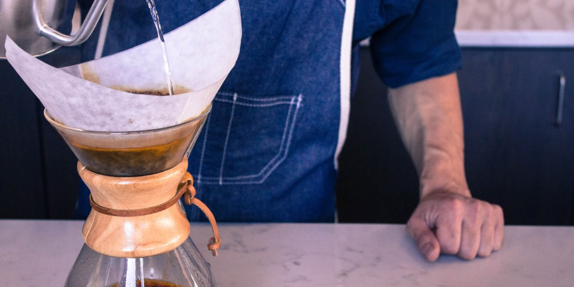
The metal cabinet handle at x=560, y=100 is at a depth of 204.8 centimeters.
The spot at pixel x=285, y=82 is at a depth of 134.1 centimeters.
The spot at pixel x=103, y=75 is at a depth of 96.6 centimeters.
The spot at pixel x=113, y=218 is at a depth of 88.8 centimeters.
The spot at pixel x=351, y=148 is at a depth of 211.6 centimeters.
